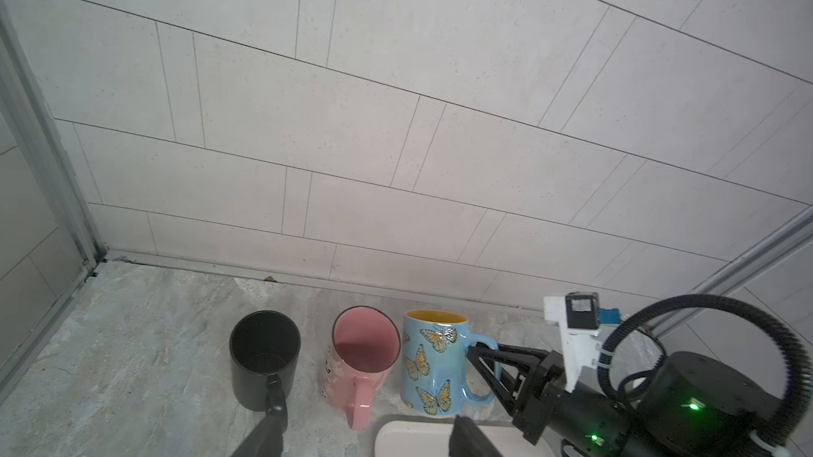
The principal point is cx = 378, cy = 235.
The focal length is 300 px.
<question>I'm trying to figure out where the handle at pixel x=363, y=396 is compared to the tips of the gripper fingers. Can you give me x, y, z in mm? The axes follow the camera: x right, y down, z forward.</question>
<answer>(-1, 90, 234)</answer>
